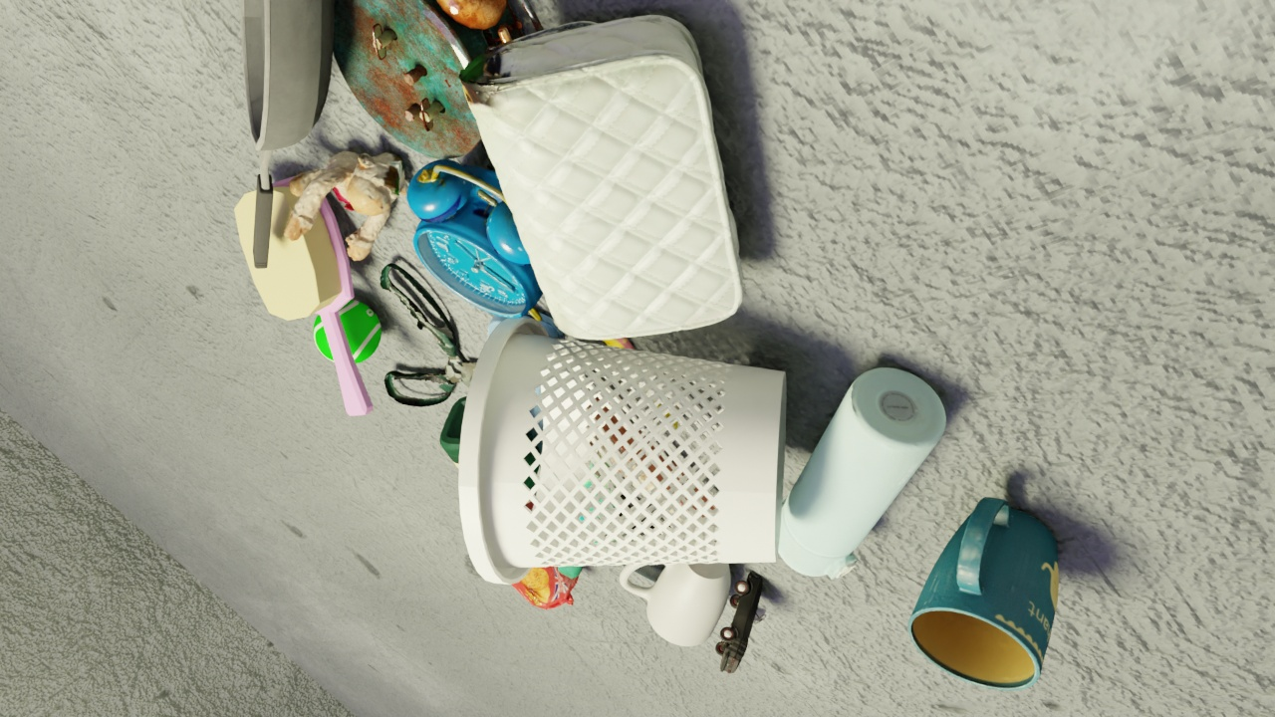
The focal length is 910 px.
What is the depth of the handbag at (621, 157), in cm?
56.2
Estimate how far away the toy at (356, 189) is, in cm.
74.6
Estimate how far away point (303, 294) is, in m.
0.820
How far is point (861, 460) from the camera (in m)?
0.631
